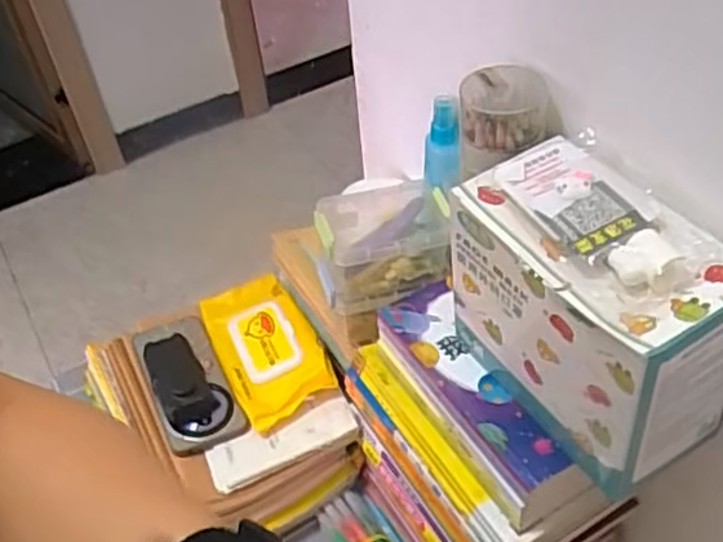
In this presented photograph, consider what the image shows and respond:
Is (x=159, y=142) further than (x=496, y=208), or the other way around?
(x=159, y=142)

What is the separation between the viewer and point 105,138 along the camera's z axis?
205.7cm

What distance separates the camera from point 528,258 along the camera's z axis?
0.494m

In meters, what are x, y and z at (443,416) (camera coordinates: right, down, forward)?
(0.066, 0.118, 0.639)

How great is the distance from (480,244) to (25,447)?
323 mm

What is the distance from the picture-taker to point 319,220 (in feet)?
2.312

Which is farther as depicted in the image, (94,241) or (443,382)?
(94,241)

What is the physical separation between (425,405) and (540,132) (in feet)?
0.806

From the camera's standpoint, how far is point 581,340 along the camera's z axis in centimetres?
47.8

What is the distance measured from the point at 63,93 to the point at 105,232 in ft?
1.335

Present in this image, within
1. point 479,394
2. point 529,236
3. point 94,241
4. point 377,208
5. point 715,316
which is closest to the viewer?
point 715,316

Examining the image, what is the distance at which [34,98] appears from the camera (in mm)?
2168

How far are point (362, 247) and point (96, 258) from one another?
53.35 inches

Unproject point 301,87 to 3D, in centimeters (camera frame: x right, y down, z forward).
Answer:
(-17.8, -54.7, 235.5)

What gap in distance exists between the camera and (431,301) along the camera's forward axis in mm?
682

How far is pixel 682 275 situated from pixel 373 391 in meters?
0.325

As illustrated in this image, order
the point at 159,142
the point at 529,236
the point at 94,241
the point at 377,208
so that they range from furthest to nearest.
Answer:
the point at 159,142
the point at 94,241
the point at 377,208
the point at 529,236

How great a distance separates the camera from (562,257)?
47.9 centimetres

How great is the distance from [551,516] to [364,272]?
255 millimetres

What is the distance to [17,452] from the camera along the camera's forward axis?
11.57 inches

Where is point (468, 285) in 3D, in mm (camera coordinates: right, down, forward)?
(79, 11, 585)

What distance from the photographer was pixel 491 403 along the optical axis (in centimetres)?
60.9

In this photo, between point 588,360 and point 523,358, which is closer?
point 588,360
